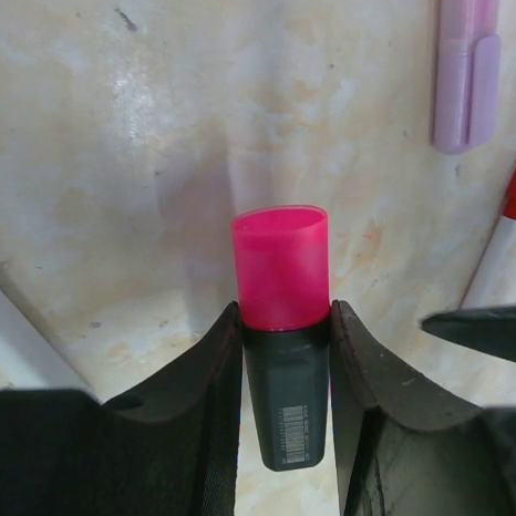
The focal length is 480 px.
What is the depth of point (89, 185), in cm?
12.6
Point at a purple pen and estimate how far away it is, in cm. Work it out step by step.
Location: (470, 42)
Opposite edges: (437, 67), (499, 70)
Size in the image = √((499 - 437)² + (70 - 67)²) = 62 px
Physical size ≈ 2.3 cm
Depth = focal length · physical size / size in the image = 480 · 2.3 / 62 = 17.8 cm
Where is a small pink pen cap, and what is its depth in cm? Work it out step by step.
Location: (280, 234)
Opposite edges: (279, 207), (282, 330)
Size in the image = √((282 - 279)² + (330 - 207)²) = 123 px
Physical size ≈ 3.4 cm
Depth = focal length · physical size / size in the image = 480 · 3.4 / 123 = 13.3 cm
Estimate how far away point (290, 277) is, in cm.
12.7
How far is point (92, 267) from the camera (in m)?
0.135
